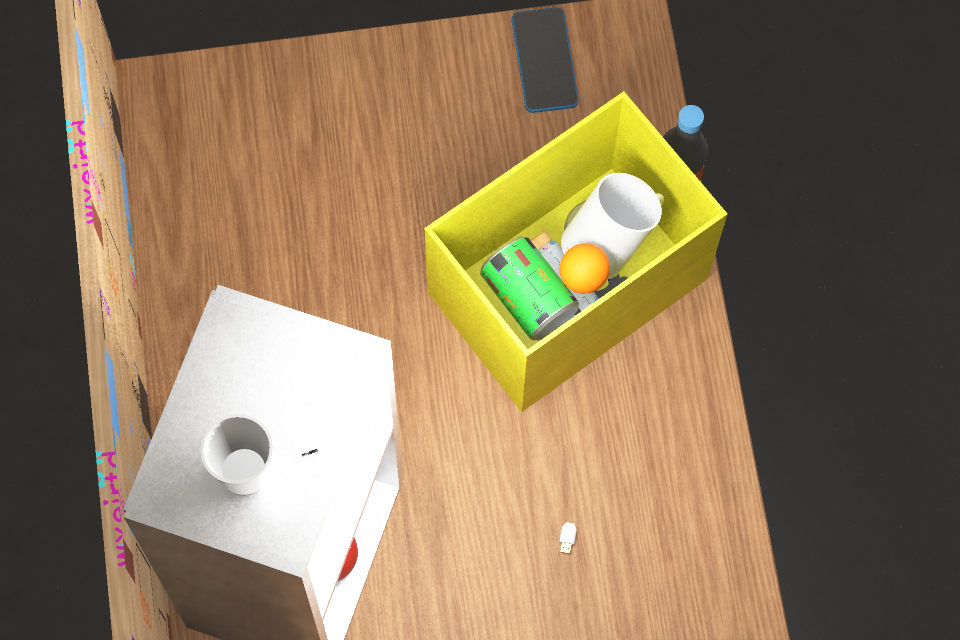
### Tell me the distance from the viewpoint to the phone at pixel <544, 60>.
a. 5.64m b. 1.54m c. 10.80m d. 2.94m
d

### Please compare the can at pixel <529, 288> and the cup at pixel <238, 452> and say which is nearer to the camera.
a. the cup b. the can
a

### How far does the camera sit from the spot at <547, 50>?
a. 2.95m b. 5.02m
a

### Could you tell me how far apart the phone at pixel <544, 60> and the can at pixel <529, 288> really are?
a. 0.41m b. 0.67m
a

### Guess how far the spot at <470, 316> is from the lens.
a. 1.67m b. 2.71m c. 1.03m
b

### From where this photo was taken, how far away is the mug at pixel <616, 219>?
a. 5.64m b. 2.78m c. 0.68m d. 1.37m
b

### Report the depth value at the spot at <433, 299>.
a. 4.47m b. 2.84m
b

